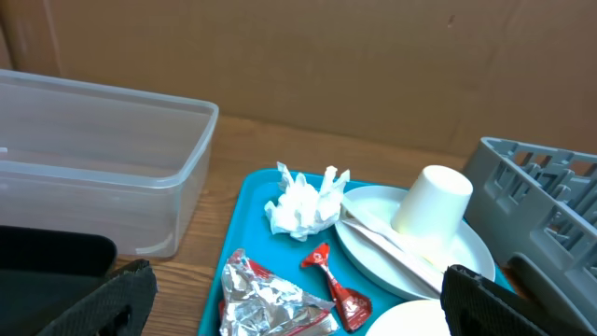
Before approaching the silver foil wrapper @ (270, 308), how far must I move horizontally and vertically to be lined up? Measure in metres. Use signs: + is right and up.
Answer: (-0.021, -0.128)
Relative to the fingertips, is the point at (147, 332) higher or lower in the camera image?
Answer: lower
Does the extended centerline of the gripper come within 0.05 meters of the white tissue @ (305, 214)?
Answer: no
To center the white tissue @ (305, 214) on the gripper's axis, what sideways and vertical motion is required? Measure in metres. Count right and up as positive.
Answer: (0.007, -0.115)
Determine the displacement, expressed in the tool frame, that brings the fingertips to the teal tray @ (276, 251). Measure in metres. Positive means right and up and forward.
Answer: (-0.024, -0.147, 0.179)
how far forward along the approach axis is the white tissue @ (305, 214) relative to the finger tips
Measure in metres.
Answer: 0.201
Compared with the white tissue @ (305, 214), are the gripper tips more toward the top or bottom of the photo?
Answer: bottom
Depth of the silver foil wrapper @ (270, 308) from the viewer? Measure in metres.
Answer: 0.234
